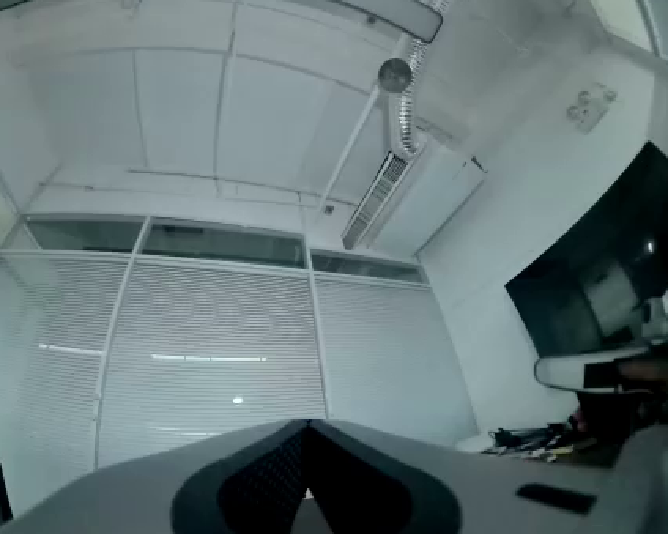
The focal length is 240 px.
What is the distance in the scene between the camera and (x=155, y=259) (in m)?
1.378

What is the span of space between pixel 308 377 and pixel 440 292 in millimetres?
1577

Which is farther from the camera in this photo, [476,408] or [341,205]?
[341,205]

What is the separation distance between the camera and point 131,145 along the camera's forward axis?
5.372ft

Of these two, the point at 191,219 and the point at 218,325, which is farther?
the point at 191,219

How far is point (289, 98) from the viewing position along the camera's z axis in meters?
1.721

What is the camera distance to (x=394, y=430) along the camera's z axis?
132.9 cm

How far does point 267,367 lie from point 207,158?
6.319ft

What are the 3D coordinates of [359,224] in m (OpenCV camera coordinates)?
(0.231, -0.378, 2.118)

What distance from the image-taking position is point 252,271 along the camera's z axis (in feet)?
5.486

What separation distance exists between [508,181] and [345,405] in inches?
81.42

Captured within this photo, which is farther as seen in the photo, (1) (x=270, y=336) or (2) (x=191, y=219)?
(2) (x=191, y=219)

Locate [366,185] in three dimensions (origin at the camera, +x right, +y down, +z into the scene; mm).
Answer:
(356, -892, 2570)

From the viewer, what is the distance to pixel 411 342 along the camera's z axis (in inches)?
72.43

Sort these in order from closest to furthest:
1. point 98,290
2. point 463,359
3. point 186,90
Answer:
1. point 98,290
2. point 186,90
3. point 463,359

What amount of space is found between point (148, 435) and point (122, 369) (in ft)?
1.294

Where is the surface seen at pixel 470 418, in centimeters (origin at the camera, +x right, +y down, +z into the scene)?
(116.0, 119.5, 160.8)

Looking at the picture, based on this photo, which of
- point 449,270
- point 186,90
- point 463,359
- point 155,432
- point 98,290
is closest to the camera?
point 155,432

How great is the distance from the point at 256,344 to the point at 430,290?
1.787 meters

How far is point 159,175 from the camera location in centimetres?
187.8

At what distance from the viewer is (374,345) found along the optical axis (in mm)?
1680

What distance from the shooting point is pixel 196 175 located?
204.3 cm

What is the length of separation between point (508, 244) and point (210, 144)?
8.510 feet
